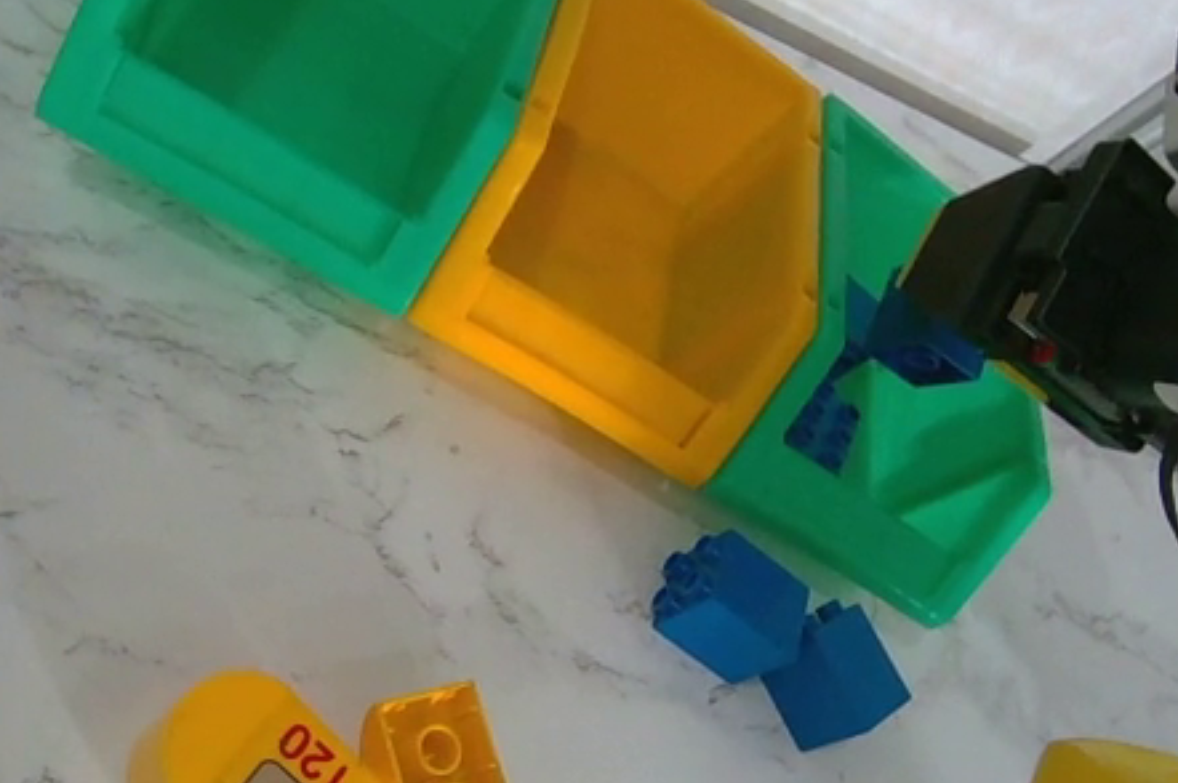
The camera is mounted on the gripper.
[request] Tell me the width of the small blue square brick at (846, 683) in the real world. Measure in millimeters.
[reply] 42
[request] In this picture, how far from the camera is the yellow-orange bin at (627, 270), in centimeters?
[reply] 43.5
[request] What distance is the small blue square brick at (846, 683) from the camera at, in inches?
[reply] 13.9
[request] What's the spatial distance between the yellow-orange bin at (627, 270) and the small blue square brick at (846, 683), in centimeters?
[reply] 18.6
